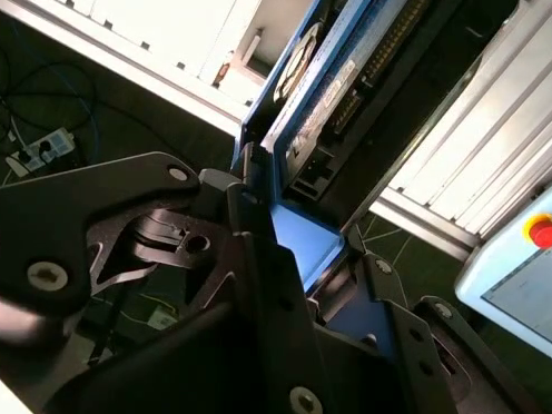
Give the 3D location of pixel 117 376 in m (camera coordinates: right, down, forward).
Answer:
(-0.023, 0.025, 0.062)

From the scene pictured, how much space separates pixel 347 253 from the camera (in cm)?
13.6

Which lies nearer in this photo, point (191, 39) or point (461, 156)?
point (191, 39)

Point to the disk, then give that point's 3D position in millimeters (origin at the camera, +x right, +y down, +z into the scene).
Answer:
(323, 82), at (15, -41, 147)

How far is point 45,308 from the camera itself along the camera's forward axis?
6.3 centimetres

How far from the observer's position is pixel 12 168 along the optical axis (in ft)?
4.517

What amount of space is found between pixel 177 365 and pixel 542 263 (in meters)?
0.559

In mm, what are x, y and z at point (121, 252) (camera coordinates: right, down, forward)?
(-37, 11, 103)

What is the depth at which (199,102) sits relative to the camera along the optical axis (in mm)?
466

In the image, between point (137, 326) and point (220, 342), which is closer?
point (220, 342)

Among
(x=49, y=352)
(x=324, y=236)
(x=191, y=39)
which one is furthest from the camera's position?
(x=191, y=39)

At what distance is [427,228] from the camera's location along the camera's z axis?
54.4 cm

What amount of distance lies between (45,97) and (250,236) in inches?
55.59

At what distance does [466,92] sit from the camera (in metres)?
0.467

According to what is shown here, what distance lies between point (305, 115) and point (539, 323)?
1.817 feet

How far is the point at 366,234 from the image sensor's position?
154.7cm

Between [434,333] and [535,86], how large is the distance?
1.437 feet

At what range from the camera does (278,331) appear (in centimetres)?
7.7
